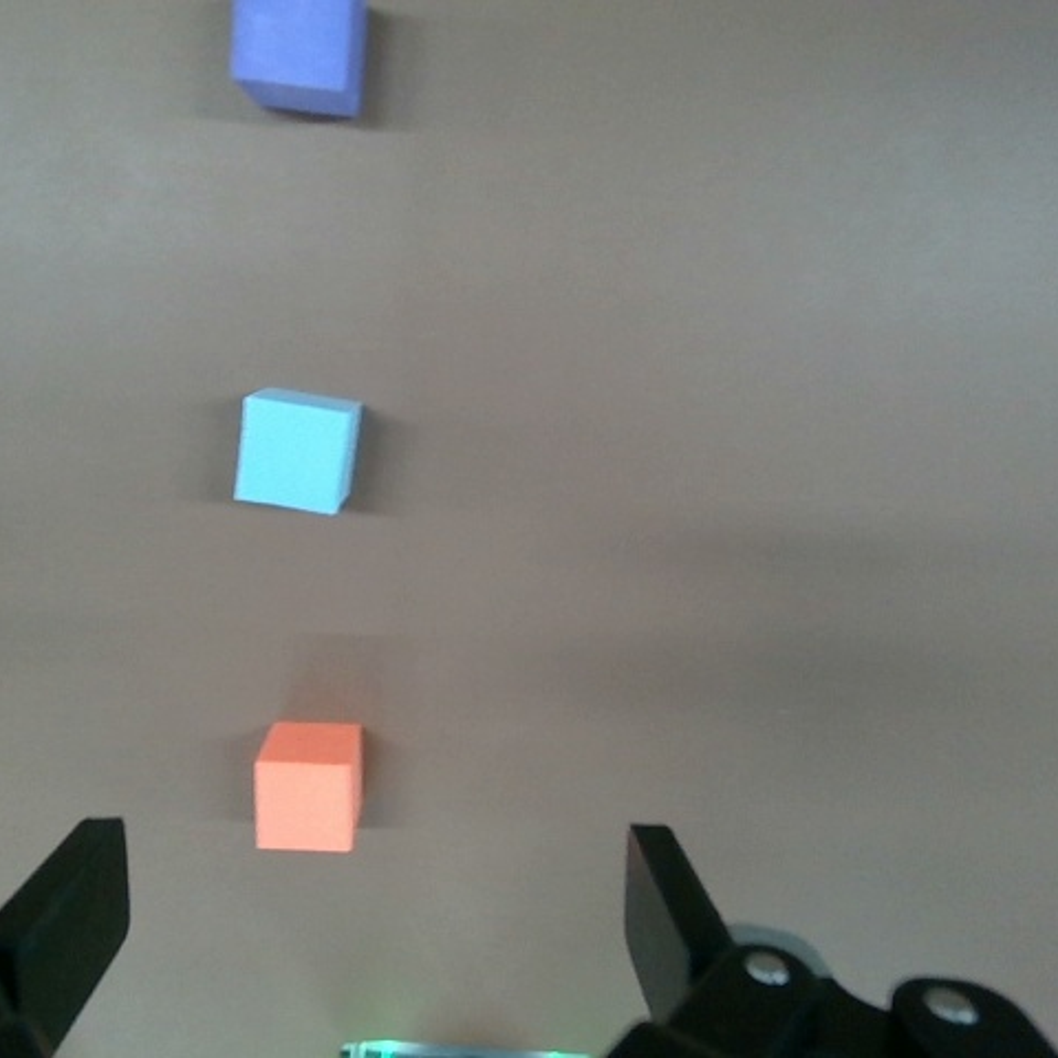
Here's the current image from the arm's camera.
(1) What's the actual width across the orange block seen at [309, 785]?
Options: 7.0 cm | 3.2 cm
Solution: 7.0 cm
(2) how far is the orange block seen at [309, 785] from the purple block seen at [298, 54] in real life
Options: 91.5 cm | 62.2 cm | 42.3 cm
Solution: 42.3 cm
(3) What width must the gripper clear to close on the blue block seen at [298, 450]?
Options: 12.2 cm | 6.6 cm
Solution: 6.6 cm
